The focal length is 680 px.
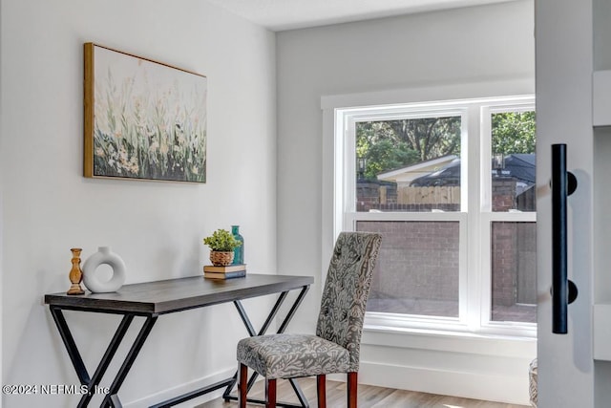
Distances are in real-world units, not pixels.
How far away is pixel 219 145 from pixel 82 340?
60.4 inches

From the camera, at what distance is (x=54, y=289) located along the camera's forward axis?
313 cm

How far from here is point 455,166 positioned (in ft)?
14.6

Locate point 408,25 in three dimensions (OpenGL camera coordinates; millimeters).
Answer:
(669, 1164, -4434)

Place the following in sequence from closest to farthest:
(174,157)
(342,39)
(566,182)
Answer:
(566,182) → (174,157) → (342,39)

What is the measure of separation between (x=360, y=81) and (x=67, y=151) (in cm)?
212

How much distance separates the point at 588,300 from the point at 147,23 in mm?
2967

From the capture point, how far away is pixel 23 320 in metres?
2.97

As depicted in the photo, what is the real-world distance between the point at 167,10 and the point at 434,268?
2.33 m

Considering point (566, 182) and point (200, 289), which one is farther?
point (200, 289)

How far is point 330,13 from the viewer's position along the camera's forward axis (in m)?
4.43

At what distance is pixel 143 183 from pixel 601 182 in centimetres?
269

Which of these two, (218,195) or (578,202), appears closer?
(578,202)

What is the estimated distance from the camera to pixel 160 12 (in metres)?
3.80

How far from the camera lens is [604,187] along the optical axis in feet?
4.68

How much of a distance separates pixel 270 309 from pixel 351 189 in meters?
1.03

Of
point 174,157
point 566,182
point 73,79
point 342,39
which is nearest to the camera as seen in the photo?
point 566,182

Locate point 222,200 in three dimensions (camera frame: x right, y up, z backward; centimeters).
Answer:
(-53, 2, -433)

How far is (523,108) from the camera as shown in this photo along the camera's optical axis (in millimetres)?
4203

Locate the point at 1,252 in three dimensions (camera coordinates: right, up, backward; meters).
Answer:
(-1.28, -0.20, -2.86)

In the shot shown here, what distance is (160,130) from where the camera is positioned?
3.73 metres

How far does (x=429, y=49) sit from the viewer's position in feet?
14.3
